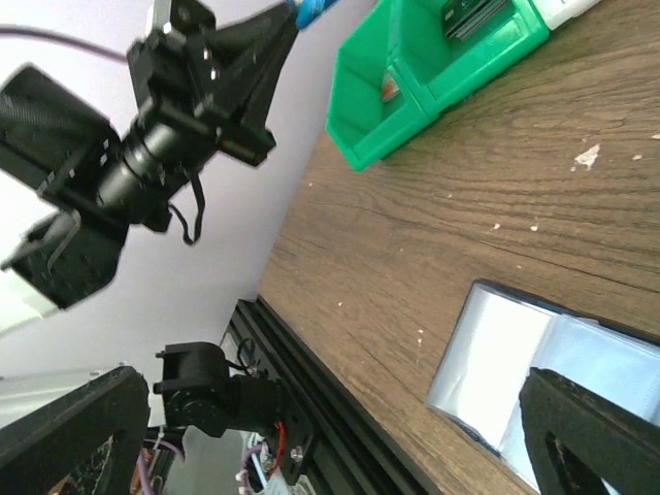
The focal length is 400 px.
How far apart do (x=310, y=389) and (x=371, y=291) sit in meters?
0.143

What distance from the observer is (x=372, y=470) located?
346 millimetres

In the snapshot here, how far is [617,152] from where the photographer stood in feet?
0.850

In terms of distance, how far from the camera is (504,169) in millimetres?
333

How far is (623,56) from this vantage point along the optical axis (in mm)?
278

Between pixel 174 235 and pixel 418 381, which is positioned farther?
pixel 174 235

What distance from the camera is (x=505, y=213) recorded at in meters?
0.317

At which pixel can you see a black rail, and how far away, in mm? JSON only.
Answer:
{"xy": [340, 413], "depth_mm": 411}

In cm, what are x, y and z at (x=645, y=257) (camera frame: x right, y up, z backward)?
(18.1, -0.6, -22.7)

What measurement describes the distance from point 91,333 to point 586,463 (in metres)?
0.765

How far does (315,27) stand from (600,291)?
2.240ft

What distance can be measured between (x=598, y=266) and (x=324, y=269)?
33.6cm

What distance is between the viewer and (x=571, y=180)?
27.9 centimetres

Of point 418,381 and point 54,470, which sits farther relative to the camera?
point 418,381

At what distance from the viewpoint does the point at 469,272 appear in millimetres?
328

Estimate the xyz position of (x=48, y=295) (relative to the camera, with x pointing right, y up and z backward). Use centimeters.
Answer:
(-22.2, -3.8, -31.8)

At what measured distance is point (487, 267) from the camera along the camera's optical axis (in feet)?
1.035

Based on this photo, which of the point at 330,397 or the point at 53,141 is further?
the point at 330,397
